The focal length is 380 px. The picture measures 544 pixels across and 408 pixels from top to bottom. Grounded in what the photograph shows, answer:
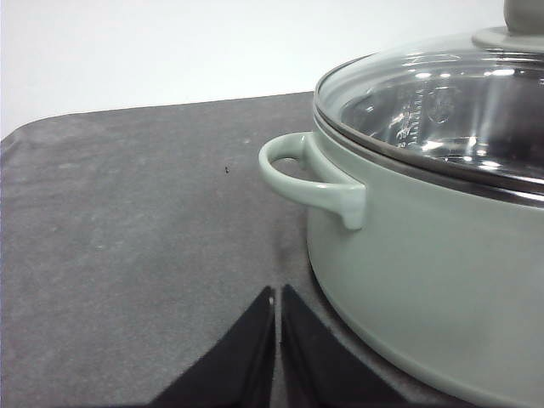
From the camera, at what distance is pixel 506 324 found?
0.515 ft

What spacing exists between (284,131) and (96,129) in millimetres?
309

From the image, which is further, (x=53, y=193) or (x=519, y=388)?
(x=53, y=193)

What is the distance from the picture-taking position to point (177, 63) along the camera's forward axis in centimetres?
67.4

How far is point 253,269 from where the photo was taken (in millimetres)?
321

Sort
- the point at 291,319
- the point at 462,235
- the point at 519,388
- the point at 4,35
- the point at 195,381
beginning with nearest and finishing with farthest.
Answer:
the point at 195,381 < the point at 291,319 < the point at 462,235 < the point at 519,388 < the point at 4,35

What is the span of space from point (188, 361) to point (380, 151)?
0.596 ft

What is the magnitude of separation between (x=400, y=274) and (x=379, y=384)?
0.376ft

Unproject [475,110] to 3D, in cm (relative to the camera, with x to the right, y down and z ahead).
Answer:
(16.2, -7.8, 32.7)

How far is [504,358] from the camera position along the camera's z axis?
16.7cm

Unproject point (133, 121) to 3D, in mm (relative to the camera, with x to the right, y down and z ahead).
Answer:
(-251, -137, 652)

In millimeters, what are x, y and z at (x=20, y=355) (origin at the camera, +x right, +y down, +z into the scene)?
(-177, 103, 261)

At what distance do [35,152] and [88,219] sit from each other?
0.245m

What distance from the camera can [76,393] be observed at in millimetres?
235

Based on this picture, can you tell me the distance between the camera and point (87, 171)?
496 mm

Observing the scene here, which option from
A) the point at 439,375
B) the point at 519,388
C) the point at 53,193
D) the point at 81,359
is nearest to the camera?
the point at 519,388

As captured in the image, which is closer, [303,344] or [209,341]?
[303,344]

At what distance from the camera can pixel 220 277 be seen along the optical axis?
315mm

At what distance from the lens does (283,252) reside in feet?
1.102

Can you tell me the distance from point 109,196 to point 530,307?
0.413 meters

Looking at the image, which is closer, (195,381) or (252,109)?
(195,381)

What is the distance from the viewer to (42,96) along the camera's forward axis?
66.9 centimetres

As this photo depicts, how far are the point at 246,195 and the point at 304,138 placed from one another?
0.202 m
